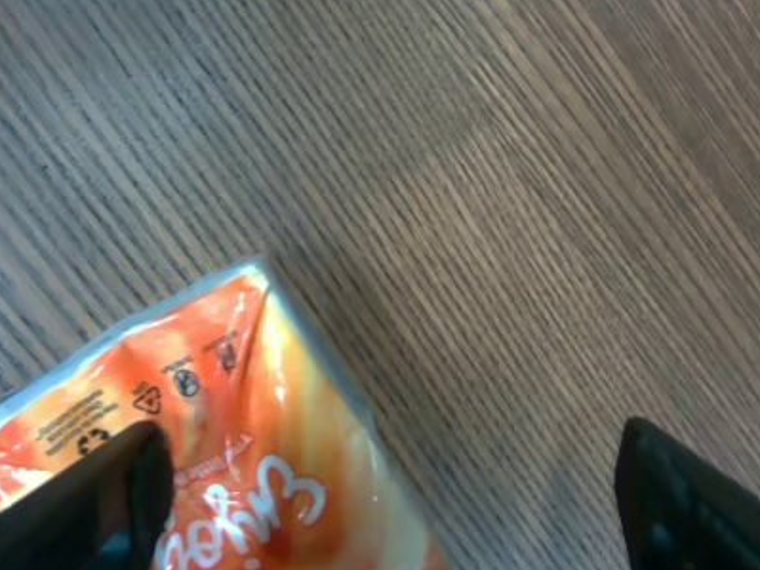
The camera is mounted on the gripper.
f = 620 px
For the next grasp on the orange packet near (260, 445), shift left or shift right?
Pretty sure it's left.
